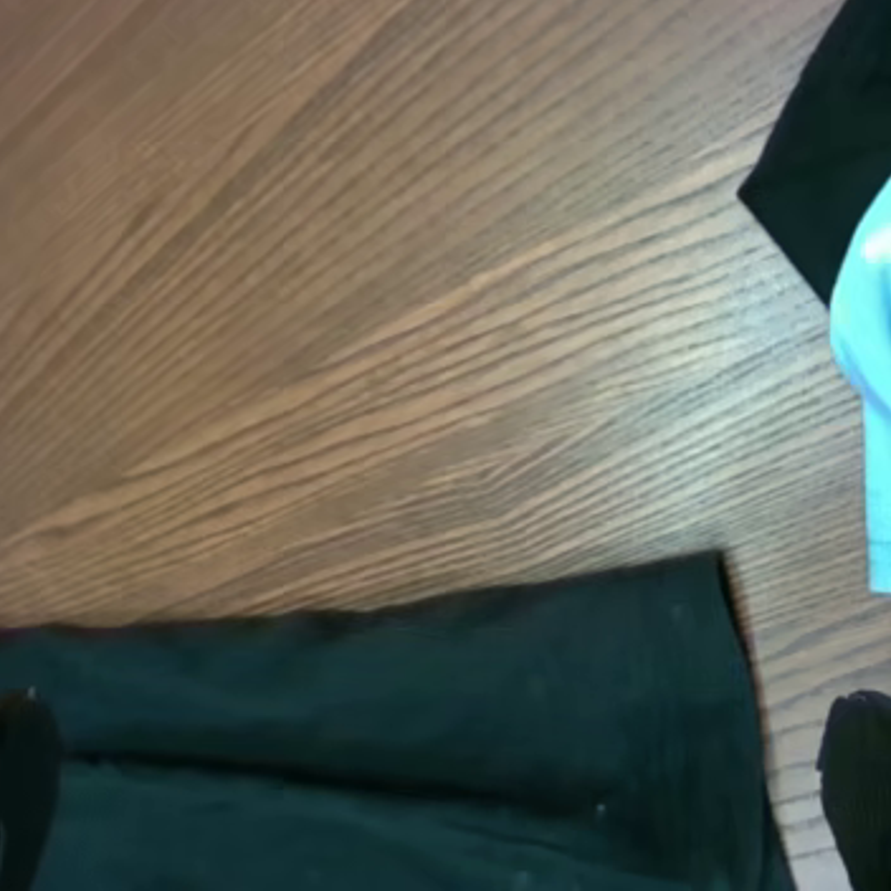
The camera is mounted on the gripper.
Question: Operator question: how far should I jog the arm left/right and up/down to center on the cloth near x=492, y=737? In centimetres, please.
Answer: Move 2.1 cm right and 17.8 cm down to align with the cloth near x=492, y=737.

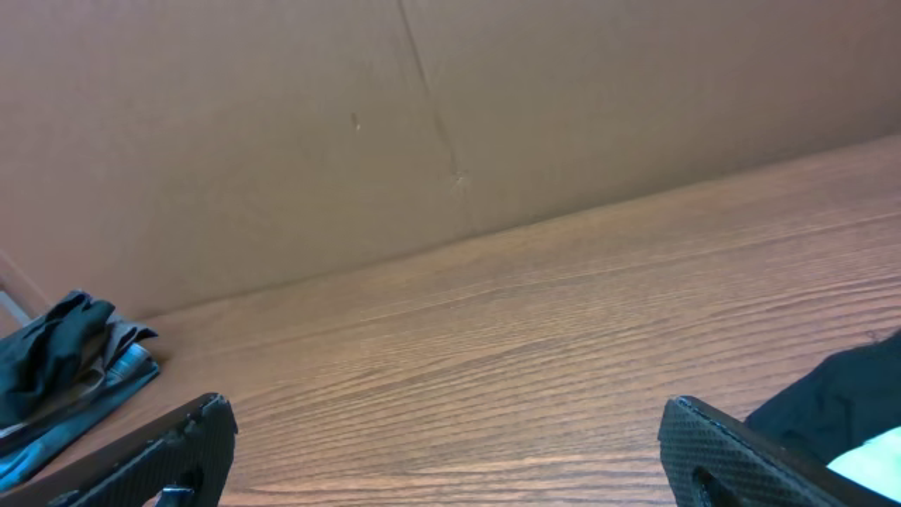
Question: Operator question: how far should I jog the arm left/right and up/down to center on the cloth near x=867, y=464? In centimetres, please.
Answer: Move 20.2 cm right and 11.3 cm down to align with the cloth near x=867, y=464.

